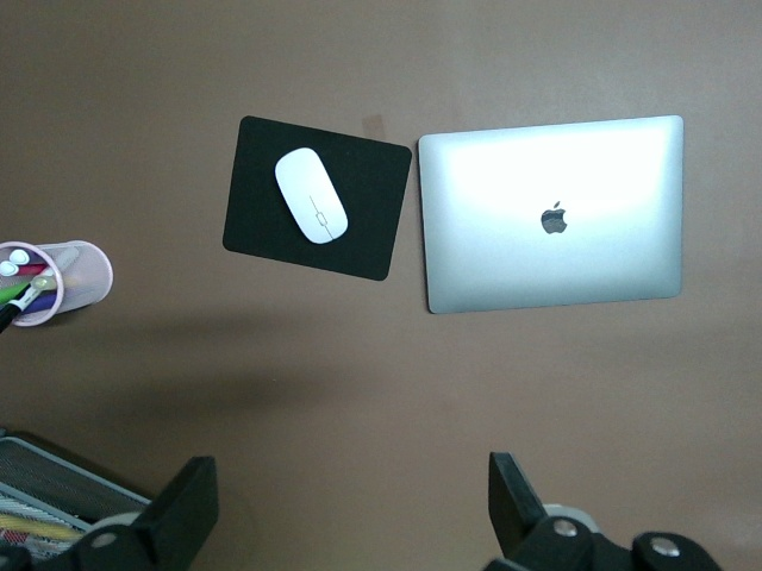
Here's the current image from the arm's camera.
Q1. I'm wondering whether the black mousepad is less wide than 30 centimetres. True or false?
A1. True.

Q2. Looking at this picture, how long is the laptop?
A2. About 30.2 centimetres.

Q3. What is the length of the white mouse at its widest or tallest, whichever is longer?
A3. About 11.0 centimetres.

Q4. Depth of the white mouse from the viewer?
A4. About 52.7 centimetres.

Q5. Would a 50 centimetres slot accommodate the laptop widthwise? True or false?
A5. True.

Q6. How about the white mouse, does it exceed 4 centimetres across? True or false?
A6. True.

Q7. please estimate depth for the laptop
A7. About 53.8 centimetres.

